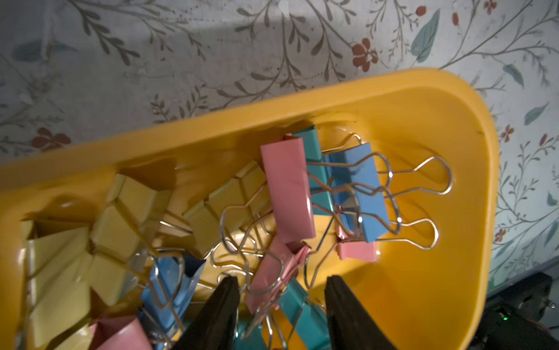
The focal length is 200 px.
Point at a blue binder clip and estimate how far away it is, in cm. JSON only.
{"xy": [160, 320], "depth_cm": 10.6}
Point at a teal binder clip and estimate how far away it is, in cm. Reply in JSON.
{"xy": [309, 133], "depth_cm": 10.6}
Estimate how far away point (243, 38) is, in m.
0.107
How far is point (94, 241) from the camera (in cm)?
9.3
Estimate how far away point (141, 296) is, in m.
0.107
